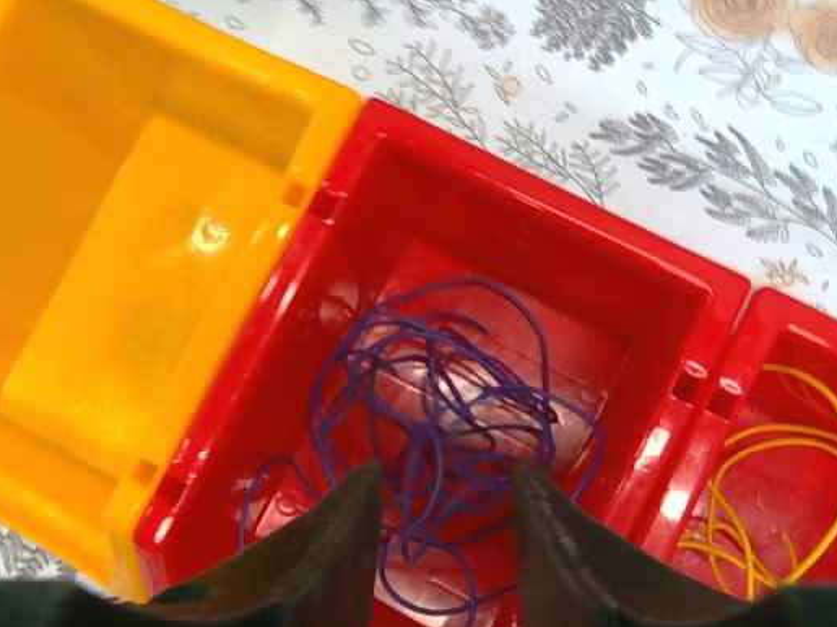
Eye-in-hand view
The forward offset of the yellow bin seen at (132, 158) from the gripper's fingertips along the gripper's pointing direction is 16.0 centimeters.
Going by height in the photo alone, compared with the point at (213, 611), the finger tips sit higher.
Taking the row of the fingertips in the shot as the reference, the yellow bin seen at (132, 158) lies above it.
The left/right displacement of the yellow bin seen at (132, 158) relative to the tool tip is 13.1 centimeters to the left.
